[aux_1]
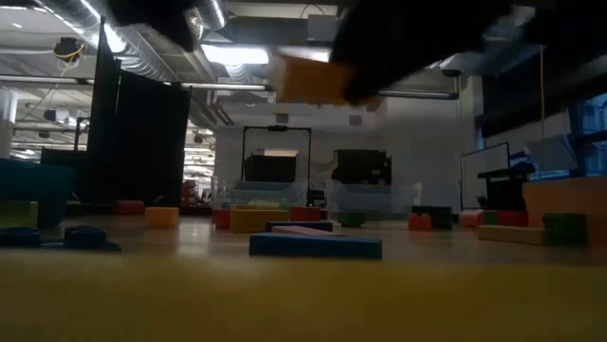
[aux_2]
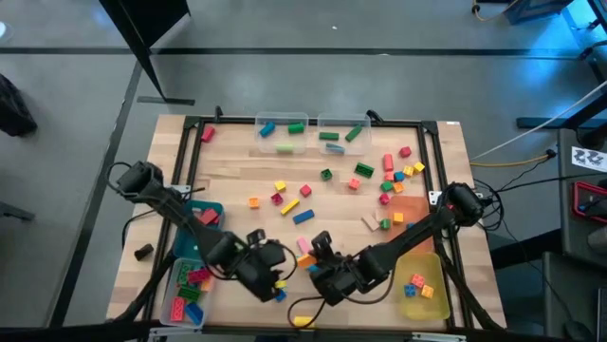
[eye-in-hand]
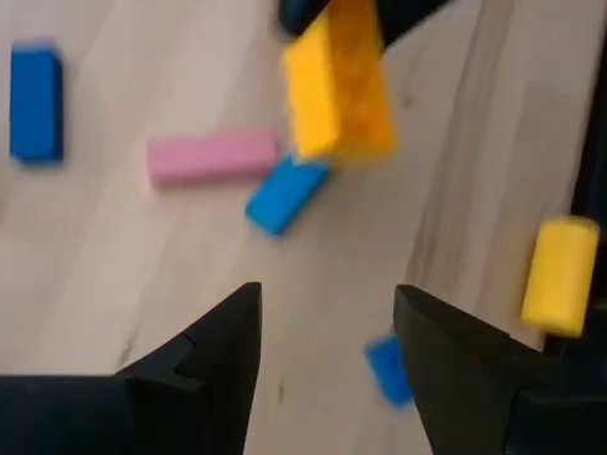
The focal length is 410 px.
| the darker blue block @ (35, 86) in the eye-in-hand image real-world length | 7.5 centimetres. |
